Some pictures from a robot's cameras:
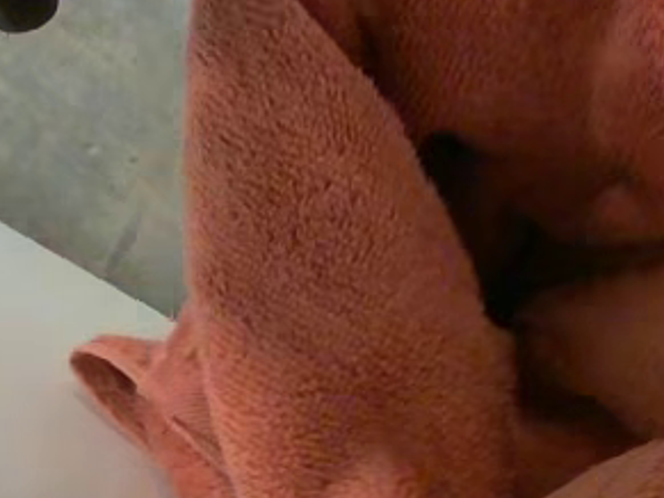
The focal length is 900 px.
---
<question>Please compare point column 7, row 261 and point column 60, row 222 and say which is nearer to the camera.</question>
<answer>point column 7, row 261</answer>
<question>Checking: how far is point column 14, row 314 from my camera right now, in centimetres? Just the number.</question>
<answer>35.3</answer>
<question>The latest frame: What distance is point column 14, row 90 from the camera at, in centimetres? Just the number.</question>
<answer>44.3</answer>
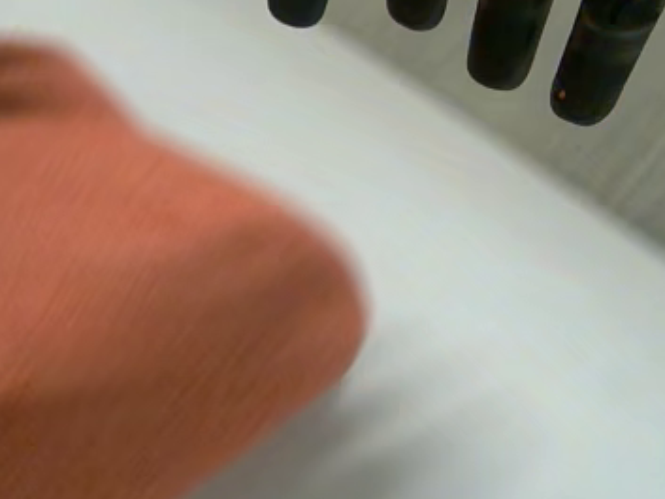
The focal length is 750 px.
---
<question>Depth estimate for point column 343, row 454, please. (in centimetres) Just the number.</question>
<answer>24.3</answer>
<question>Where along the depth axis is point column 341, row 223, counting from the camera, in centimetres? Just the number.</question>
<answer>39.1</answer>
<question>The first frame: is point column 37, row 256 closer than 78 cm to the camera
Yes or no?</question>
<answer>yes</answer>
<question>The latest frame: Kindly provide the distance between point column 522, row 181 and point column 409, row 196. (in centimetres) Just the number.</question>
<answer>17.7</answer>
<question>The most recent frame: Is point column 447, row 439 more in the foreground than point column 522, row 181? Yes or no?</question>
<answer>yes</answer>
